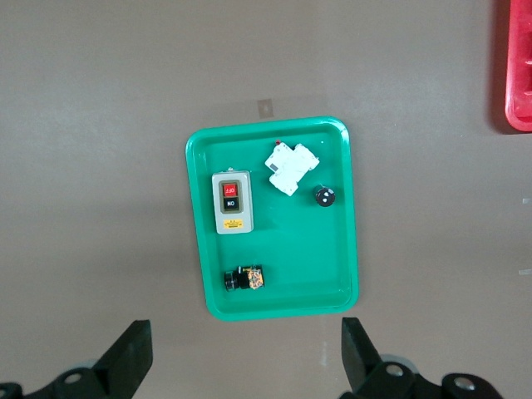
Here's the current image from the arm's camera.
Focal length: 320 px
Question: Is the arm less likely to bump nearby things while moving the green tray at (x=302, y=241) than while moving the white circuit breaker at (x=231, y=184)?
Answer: no

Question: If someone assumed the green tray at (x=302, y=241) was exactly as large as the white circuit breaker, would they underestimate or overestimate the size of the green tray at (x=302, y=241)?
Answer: underestimate

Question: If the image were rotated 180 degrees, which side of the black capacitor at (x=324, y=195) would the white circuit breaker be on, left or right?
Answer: right

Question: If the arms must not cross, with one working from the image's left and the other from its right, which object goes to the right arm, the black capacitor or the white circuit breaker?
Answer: the black capacitor

